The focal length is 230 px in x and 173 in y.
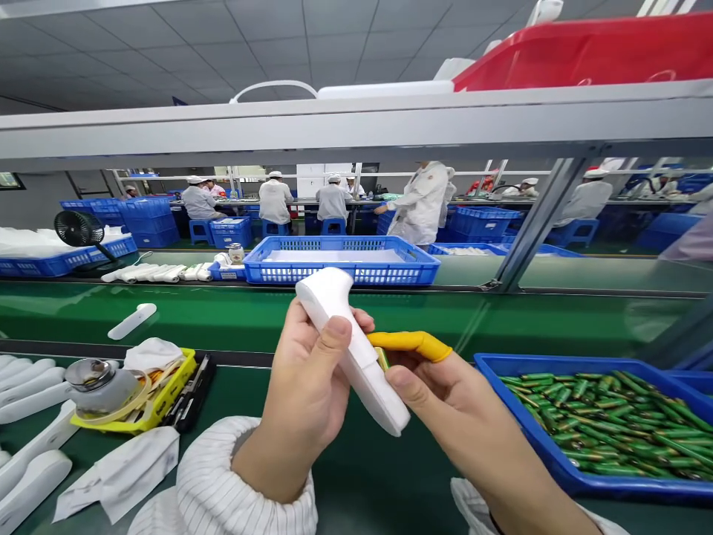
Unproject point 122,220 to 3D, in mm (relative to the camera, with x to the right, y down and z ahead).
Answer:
(-3734, -1010, 2950)

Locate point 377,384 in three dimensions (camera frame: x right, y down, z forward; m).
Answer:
(0.011, 0.097, 0.152)

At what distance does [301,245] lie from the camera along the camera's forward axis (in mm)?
1053

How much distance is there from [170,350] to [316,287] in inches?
14.28

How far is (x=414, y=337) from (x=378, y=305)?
66.4cm

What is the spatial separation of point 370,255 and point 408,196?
52.42 inches

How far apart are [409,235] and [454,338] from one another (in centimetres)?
166.4

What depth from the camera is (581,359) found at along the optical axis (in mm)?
467

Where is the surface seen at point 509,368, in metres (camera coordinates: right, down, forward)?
(0.240, 0.220, 0.451)

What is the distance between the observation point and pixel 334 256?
998 mm

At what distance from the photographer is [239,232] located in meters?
3.169

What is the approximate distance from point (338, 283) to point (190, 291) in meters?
0.784

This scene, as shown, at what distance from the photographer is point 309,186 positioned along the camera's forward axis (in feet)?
14.798

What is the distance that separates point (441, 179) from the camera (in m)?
2.149

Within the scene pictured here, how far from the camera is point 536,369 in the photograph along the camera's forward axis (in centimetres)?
46.2

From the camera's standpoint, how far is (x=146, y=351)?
1.020 ft

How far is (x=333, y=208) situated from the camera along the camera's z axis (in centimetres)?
341.2
